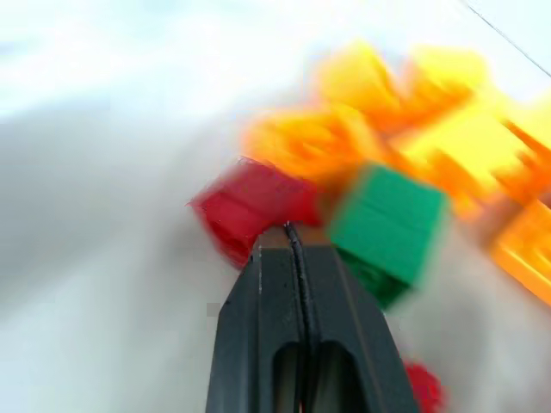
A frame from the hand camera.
Q: I want to know how far the red brick at (x=250, y=206) is from the camera. Use mm.
A: About 101 mm.
Q: Report the depth value at the spot at (x=271, y=208). Use mm.
A: About 100 mm.
Q: How far does the green block at (x=387, y=228) lie from the point of view of this shot? Use mm.
A: About 103 mm.
Q: Could you estimate how far the spot at (x=399, y=249) is from the camera? Use mm.
A: About 99 mm.
Q: Kindly provide the distance between the red brick at (x=250, y=206) and the green block at (x=387, y=228). Use mm.
A: About 42 mm.
Q: What's the length of the vector from the spot at (x=384, y=226) to the spot at (x=399, y=249)? Use mm.
A: About 8 mm.
Q: Camera distance of the spot at (x=282, y=186)? Use mm.
A: About 104 mm.
